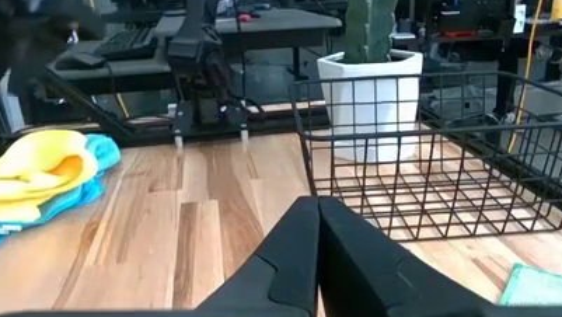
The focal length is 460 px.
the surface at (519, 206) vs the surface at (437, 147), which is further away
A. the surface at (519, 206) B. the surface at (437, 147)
B
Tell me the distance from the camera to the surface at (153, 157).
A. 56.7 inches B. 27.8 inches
B
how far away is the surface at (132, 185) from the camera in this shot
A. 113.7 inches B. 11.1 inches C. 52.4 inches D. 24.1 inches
D
